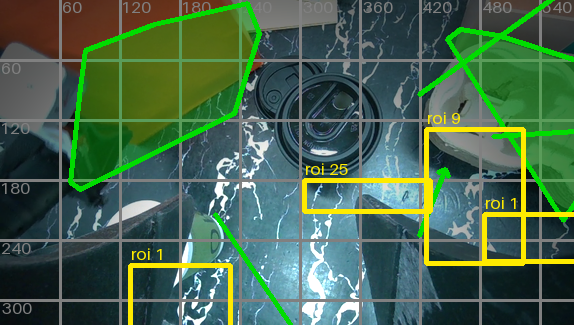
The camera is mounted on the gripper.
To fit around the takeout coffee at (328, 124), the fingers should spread three inches.
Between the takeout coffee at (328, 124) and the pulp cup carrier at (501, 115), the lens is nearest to the takeout coffee.
